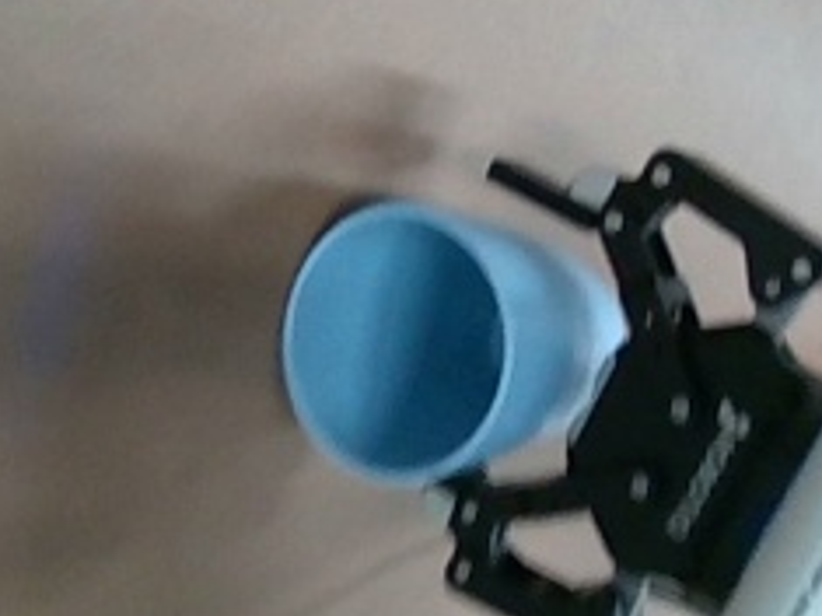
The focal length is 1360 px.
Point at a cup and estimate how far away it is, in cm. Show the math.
Position in the image: (428, 344)
Endpoints: (399, 485), (486, 222)
Apparent size = √((486 - 399)² + (485 - 222)²) = 277 px
Physical size ≈ 8.2 cm
Depth = focal length · physical size / apparent size = 1360 · 8.2 / 277 = 40.3 cm
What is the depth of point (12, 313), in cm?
33.5
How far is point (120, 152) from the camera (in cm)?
33.9
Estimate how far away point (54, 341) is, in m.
0.35
